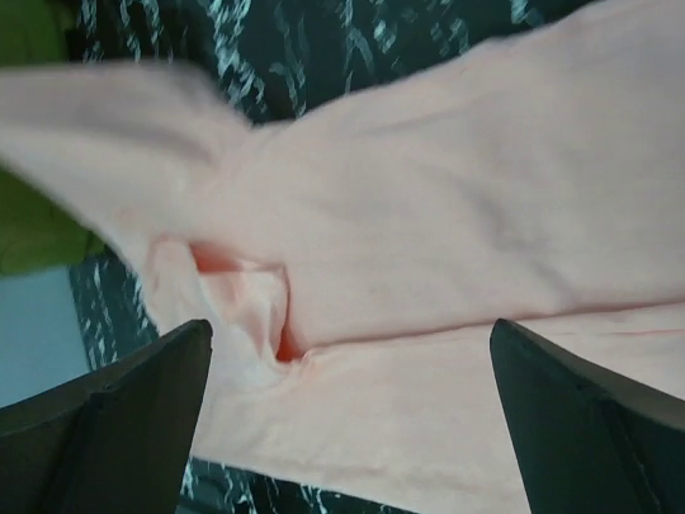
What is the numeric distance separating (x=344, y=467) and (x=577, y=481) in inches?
14.17

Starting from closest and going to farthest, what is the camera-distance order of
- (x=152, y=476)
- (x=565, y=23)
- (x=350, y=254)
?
(x=152, y=476) < (x=565, y=23) < (x=350, y=254)

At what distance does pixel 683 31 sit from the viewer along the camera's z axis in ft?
0.723

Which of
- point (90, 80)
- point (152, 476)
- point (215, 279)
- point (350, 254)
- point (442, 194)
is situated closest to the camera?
point (152, 476)

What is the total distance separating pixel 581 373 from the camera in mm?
98

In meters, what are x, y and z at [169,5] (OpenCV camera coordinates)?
(-0.168, -0.244, 0.488)

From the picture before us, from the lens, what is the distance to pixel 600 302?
0.259 meters

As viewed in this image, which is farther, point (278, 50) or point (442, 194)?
point (278, 50)

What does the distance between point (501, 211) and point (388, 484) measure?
0.236 meters

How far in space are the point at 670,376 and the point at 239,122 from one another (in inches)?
14.46

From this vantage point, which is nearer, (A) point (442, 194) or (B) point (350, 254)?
(A) point (442, 194)

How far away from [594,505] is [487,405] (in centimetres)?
24.0

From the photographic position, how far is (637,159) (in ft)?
0.784

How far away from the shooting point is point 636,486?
7.2cm

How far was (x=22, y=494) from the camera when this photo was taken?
0.216 feet

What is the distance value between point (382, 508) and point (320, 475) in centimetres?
6.8

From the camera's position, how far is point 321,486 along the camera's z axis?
1.441 feet

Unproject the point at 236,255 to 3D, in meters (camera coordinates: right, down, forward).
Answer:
(-0.099, -0.001, 0.470)

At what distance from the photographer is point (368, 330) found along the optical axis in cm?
37.7

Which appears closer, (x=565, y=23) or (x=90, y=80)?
(x=565, y=23)

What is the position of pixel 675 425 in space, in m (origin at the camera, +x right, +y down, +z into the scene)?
(0.048, 0.024, 0.069)

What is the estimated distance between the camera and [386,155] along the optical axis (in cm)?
34.1

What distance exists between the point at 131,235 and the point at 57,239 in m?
0.155
